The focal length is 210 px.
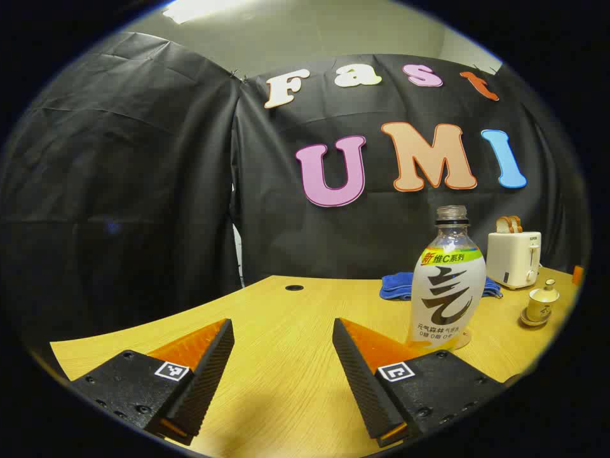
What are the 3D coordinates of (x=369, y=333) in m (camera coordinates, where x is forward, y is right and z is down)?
(0.117, 0.045, 0.080)

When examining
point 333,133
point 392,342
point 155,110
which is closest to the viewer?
point 392,342

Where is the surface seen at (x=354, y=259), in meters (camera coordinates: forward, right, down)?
(0.787, 0.197, 0.135)

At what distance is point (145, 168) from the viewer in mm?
502

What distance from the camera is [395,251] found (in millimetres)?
727

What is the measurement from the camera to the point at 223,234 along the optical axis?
31.78 inches

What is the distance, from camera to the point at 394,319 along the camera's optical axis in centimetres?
34.0

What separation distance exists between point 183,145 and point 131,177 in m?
0.268

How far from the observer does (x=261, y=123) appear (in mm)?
912

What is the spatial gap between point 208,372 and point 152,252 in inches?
25.15

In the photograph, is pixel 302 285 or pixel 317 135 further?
pixel 317 135

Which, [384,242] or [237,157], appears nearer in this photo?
[384,242]

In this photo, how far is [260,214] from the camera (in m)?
0.842

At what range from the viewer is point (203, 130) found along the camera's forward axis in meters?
0.726

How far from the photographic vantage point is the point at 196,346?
89 mm

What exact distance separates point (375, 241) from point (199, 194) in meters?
0.718

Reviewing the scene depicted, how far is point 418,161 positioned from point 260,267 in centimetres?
79.9
